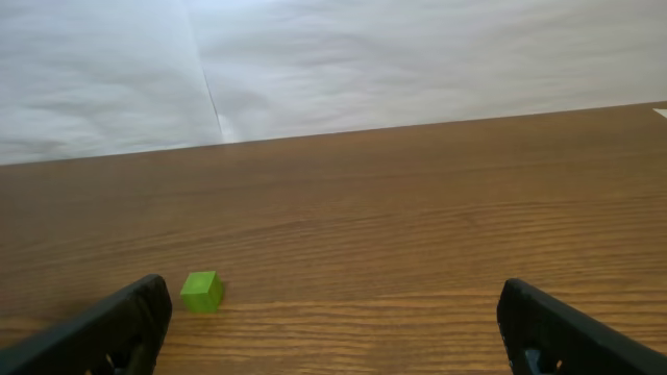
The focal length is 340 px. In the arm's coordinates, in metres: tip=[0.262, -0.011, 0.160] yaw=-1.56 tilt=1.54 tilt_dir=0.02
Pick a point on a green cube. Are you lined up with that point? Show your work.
Green cube: pixel (202, 291)
Going straight down, the gripper lands: below the picture
Offset right in the picture ~ -0.139 m
Offset up in the picture ~ 0.152 m
Picture right, in the arm's axes = (cos(yaw), sin(yaw)) = (cos(-1.56), sin(-1.56)) = (0.011, -1.000)
Picture up, in the arm's axes = (-sin(yaw), cos(yaw)) = (1.000, 0.011)
Move = offset right * picture right + offset up * picture up = -0.139 * (0.011, -1.000) + 0.152 * (1.000, 0.011) = (0.150, 0.141) m
Goal = tip + move = (0.262, -0.011) + (0.150, 0.141) = (0.412, 0.130) m
Length of the move = sqrt(0.150**2 + 0.141**2) = 0.206 m
Lined up (within 0.02 m)? 0.206 >= 0.02, so no
